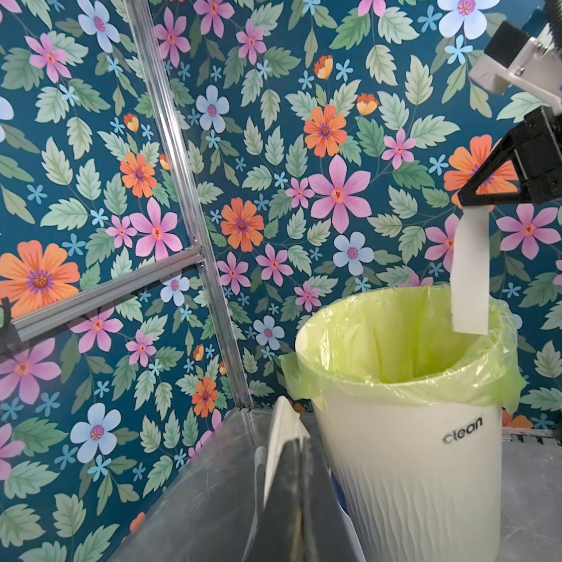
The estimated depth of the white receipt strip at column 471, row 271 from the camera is 35.2 cm.
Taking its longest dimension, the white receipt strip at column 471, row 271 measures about 13.2 cm.
